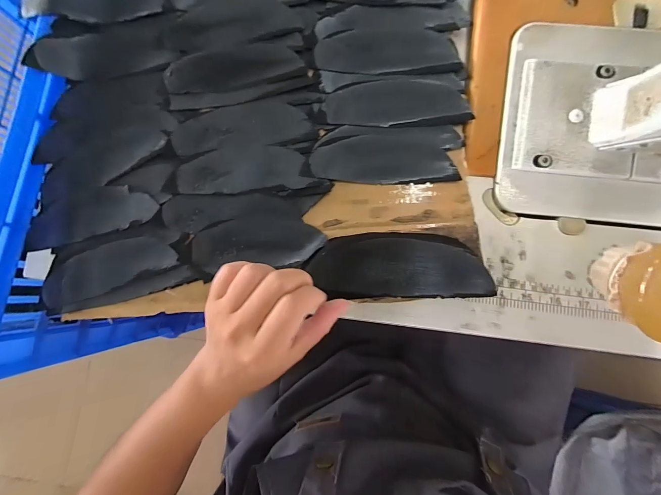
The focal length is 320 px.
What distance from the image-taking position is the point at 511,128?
304 millimetres

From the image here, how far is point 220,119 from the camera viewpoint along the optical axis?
32.1 cm

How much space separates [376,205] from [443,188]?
0.216ft

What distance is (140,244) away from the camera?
0.307 metres

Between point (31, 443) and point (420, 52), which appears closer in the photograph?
point (420, 52)

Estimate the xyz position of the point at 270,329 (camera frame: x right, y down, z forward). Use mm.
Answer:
(-37, 50, 197)

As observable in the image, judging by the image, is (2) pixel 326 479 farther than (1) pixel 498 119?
No

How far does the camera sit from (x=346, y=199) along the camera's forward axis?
307mm

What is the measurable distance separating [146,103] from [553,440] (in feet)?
2.077

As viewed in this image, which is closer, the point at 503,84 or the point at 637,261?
the point at 637,261

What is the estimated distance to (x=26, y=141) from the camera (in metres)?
0.311

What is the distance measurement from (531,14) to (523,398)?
44.1 centimetres

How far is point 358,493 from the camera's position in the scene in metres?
0.264

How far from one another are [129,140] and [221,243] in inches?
5.42

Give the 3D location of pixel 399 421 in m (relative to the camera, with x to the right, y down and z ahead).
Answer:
(0.087, 0.217, 0.402)

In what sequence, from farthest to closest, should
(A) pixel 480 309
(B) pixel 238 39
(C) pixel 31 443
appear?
(C) pixel 31 443 → (B) pixel 238 39 → (A) pixel 480 309

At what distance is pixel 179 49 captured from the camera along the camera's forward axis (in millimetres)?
329

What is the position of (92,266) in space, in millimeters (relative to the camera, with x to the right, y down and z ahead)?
(-227, 19, 308)

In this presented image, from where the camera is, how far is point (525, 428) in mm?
415

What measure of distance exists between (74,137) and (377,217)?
12.16 inches

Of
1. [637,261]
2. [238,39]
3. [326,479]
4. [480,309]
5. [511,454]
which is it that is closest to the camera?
[637,261]

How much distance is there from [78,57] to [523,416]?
65.8 cm

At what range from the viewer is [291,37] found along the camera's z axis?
1.061 ft
